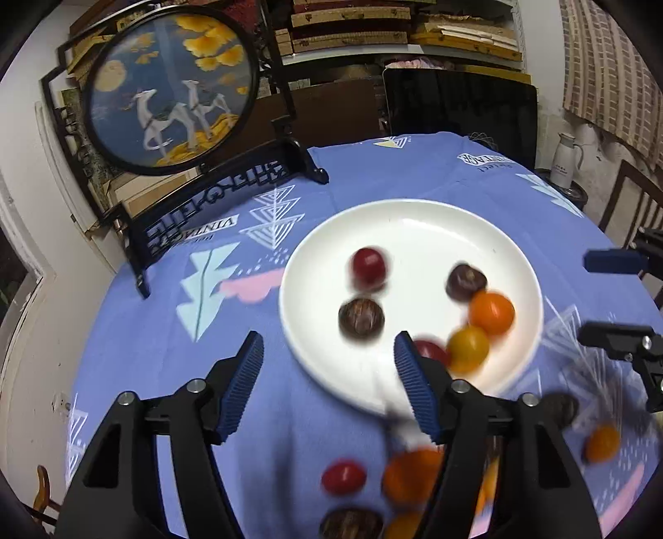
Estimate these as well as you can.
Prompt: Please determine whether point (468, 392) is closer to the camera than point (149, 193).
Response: Yes

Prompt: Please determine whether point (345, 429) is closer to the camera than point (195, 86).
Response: Yes

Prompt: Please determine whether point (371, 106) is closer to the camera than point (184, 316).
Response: No

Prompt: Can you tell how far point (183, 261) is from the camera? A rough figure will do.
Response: 36 centimetres

